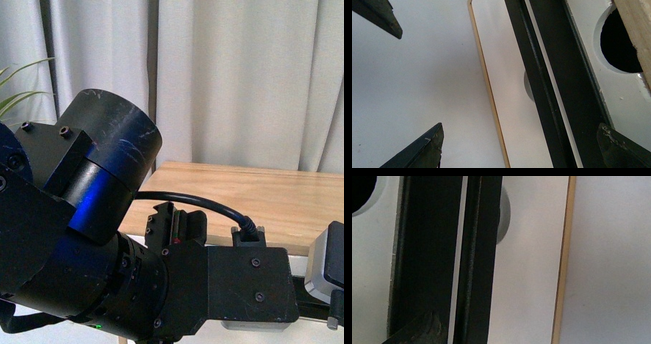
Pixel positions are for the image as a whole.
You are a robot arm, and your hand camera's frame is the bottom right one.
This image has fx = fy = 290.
From the current fingertip position, the black bar handle @ (435, 196) is reached by moving 4.5 cm to the left, 3.6 cm up and 3.5 cm forward.
The straight-line distance between the gripper tips and the drawer @ (524, 232) is 10.7 cm.
